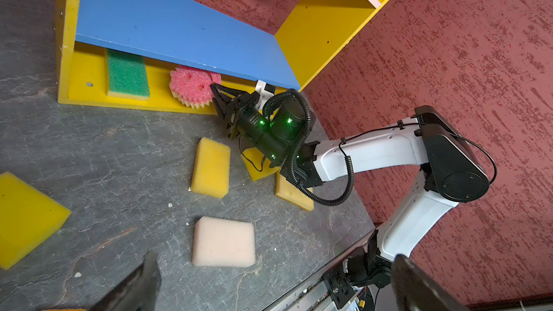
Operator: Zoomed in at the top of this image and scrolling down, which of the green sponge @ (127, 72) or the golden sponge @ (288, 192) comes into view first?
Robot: the green sponge
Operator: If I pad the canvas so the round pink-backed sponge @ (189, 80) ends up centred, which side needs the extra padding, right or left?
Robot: left
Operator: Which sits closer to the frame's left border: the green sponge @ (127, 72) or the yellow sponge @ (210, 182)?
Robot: the green sponge
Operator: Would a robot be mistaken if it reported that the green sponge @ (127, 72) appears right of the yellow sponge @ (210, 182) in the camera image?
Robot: yes
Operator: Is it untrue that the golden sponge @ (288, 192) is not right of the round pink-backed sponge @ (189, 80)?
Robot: yes
